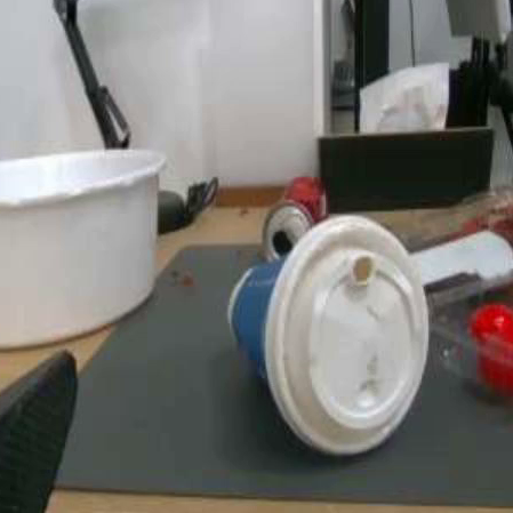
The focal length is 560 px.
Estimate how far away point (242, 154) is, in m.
0.821
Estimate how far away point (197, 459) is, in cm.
28.9
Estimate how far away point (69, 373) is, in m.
0.115
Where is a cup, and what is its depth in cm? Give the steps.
Position in the image: (330, 330)
Edge pixels: (270, 386), (422, 286)
Apparent size = sqrt((422 - 270)^2 + (386 - 286)^2) = 182 px
Real size: about 8.6 cm
Depth = focal length * real size / apparent size = 560 * 8.6 / 182 = 26.5 cm
